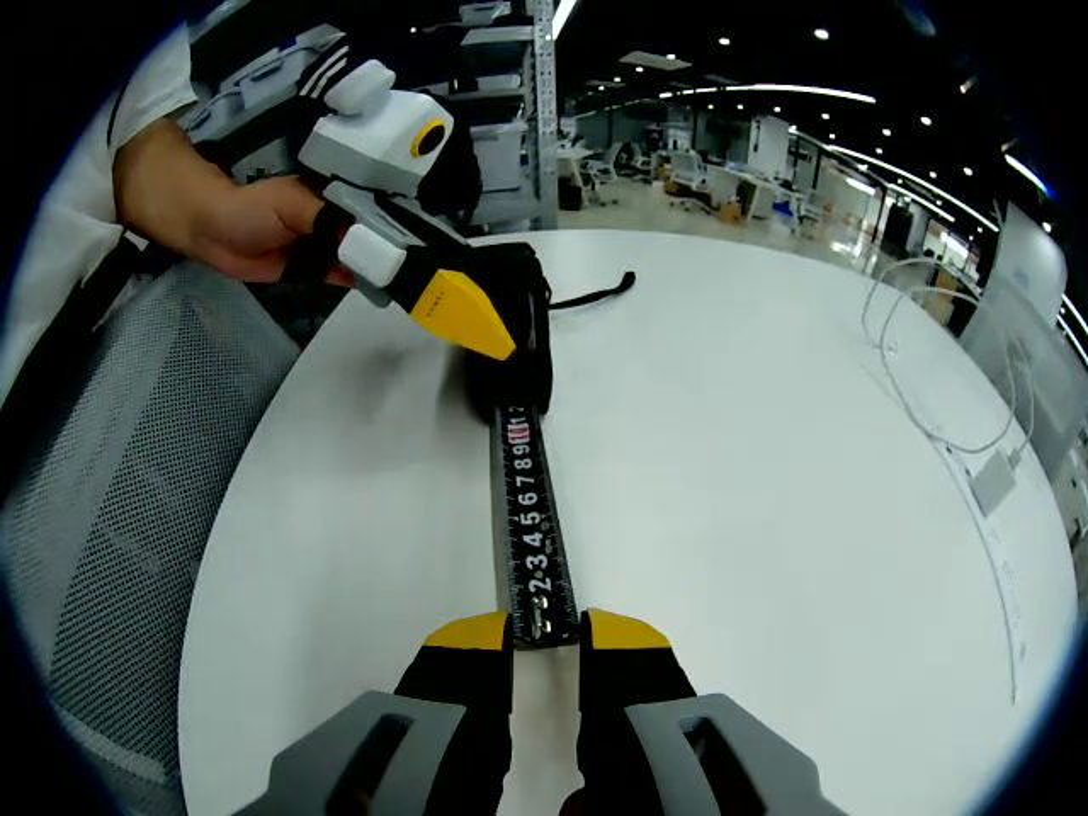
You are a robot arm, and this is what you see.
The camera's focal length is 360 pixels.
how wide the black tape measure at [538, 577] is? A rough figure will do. about 2 cm
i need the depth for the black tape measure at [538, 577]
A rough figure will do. about 12 cm
